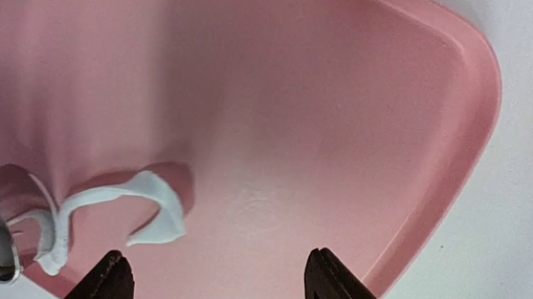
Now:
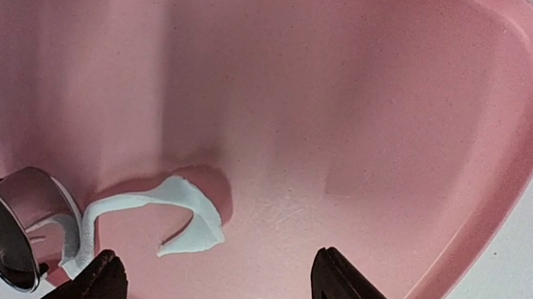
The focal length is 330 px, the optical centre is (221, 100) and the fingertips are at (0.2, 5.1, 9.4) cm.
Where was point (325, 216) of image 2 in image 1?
[279, 208]
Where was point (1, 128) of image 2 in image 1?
out of view
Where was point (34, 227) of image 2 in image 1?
[13, 222]
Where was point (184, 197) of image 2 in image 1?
[153, 191]
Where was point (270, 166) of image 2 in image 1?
[230, 163]
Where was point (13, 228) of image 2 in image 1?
out of view
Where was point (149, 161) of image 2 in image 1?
[123, 157]
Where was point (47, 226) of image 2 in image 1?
[24, 221]
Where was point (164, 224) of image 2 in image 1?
[132, 216]
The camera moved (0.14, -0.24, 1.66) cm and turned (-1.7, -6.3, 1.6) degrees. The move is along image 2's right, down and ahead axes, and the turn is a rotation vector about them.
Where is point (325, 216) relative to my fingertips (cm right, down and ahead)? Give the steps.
Same point in image 1: (279, 208)
Lens distortion: too large to triangulate
Estimated depth ≈ 11.8 cm
Right of the camera ≈ 4.0 cm
Down from the camera ≈ 4.5 cm
From the fingertips = (right, down, depth) - fingertips = (4.0, 4.5, 11.8) - (0.2, 5.1, 9.4) = (3.8, -0.6, 2.4) cm
Between the fingers? no
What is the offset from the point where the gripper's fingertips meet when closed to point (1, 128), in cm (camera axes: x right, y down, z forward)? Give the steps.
Same point in image 1: out of view, so can't triangulate
Estimated depth ≈ 15.8 cm
Right of the camera ≈ -12.5 cm
Down from the camera ≈ 1.6 cm
From the fingertips = (right, down, depth) - fingertips = (-12.5, 1.6, 15.8) - (0.2, 5.1, 9.4) = (-12.7, -3.5, 6.4) cm
Between the fingers? no
